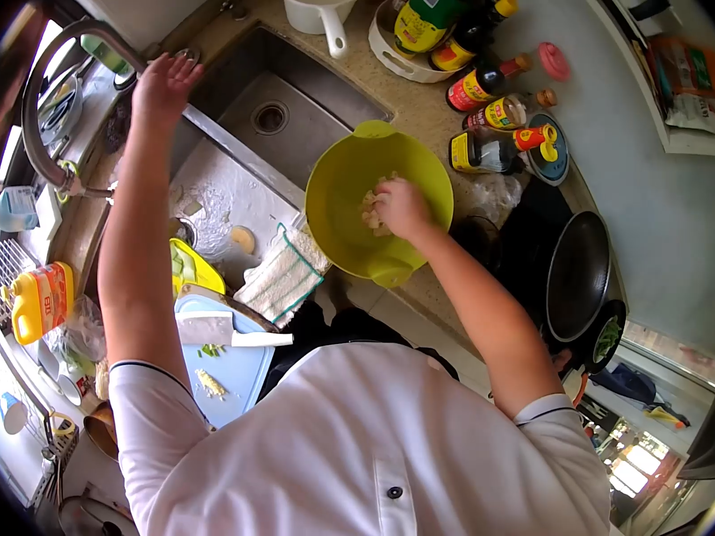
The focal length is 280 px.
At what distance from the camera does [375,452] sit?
0.672ft

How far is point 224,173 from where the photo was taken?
63.9cm

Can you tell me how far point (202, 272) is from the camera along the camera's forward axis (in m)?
0.549

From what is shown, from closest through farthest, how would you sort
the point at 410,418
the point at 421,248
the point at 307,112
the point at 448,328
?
the point at 410,418
the point at 421,248
the point at 448,328
the point at 307,112

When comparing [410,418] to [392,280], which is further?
[392,280]

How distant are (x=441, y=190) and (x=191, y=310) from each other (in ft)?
1.694

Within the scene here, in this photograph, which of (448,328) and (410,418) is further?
(448,328)

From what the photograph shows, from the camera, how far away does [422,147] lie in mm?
415

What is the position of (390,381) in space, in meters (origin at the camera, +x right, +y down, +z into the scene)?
(0.039, 0.136, 0.310)

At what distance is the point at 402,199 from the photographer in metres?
0.408

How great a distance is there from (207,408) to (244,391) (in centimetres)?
12.0

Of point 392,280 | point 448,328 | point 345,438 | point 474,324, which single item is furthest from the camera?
point 448,328

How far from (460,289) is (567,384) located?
2.603 feet

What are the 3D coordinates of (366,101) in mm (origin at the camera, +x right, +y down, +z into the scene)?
(15, -352, 505)

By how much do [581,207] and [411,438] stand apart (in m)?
0.790

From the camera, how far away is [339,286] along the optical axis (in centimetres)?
128.8

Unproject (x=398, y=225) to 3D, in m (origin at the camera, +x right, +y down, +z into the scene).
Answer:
(0.063, -0.066, 0.416)

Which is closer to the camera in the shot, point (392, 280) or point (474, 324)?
point (474, 324)

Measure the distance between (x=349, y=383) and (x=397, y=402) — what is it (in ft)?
0.231

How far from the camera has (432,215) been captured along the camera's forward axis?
445 mm

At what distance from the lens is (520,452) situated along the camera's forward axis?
17.6cm

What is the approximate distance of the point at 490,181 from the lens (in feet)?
1.693

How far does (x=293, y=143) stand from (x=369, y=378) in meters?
0.606
